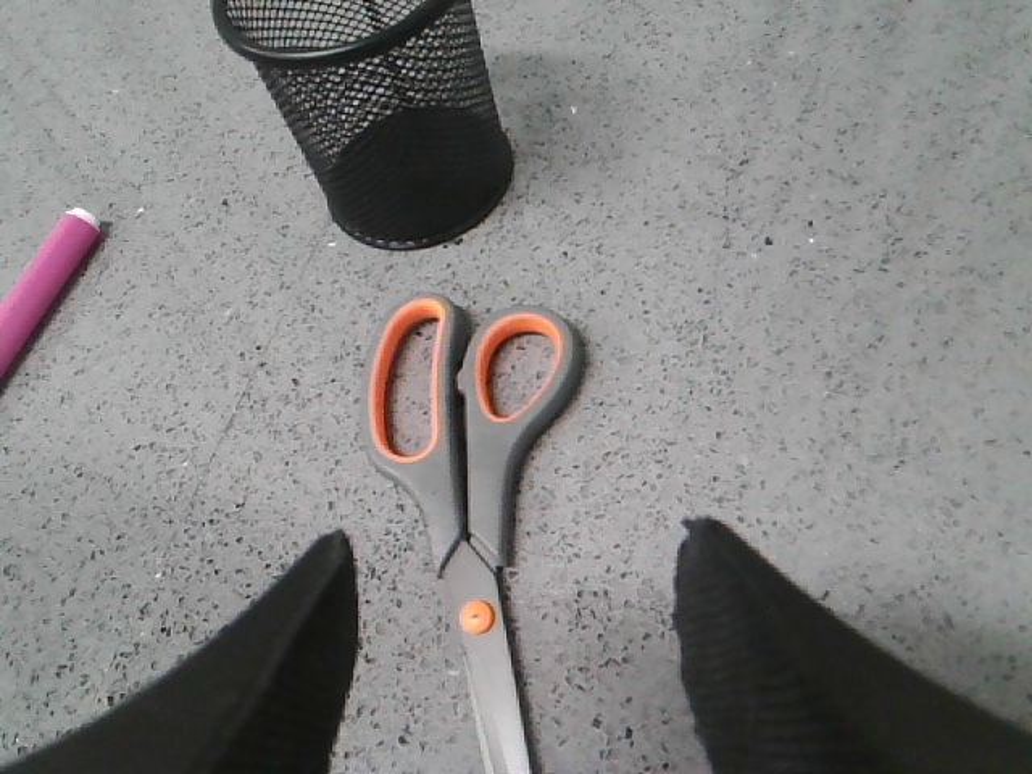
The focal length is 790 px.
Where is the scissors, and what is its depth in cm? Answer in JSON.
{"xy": [460, 479], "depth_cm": 25.5}
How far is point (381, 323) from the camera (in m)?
0.291
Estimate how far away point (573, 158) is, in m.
0.333
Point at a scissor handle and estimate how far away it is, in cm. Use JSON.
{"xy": [500, 442], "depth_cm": 25.7}
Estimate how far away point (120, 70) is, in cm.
42.6
